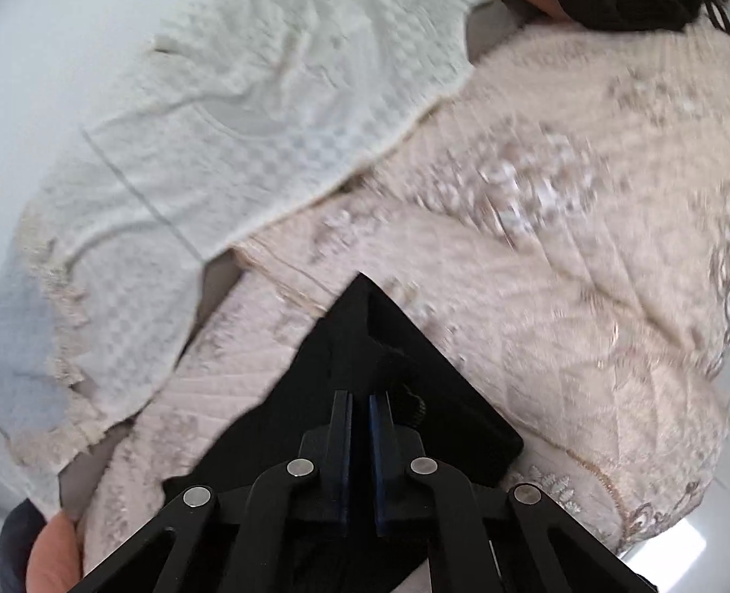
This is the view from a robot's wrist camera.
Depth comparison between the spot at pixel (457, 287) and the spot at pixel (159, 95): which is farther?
The spot at pixel (159, 95) is deeper.
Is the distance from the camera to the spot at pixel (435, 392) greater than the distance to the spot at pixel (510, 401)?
Nope.
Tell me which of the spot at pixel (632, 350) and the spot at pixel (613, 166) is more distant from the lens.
The spot at pixel (613, 166) is farther.
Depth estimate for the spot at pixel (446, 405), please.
It's about 13 cm away.
